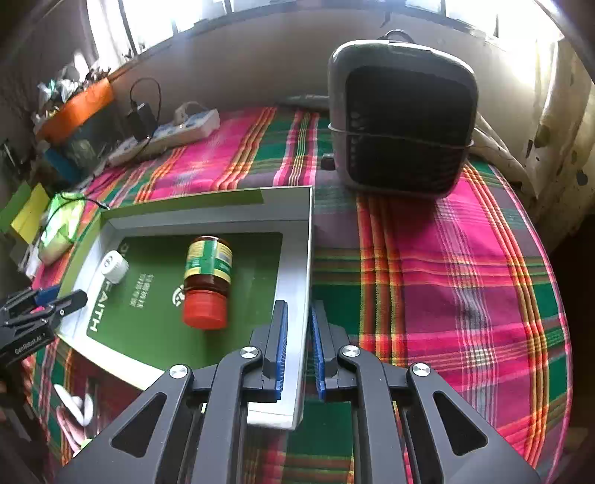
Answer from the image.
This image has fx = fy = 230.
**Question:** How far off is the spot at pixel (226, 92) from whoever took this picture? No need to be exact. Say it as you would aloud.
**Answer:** thirty-nine centimetres

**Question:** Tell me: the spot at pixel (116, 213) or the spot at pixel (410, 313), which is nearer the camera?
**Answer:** the spot at pixel (410, 313)

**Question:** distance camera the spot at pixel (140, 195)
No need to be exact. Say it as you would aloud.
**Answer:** twenty-five centimetres

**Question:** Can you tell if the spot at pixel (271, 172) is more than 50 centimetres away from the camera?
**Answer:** nope

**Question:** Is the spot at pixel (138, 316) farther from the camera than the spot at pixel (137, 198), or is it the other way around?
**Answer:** the spot at pixel (137, 198)

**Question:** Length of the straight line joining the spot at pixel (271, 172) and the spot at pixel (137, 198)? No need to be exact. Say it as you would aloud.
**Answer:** eighteen centimetres

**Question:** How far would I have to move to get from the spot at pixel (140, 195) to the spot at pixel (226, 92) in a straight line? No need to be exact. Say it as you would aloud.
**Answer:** thirty centimetres

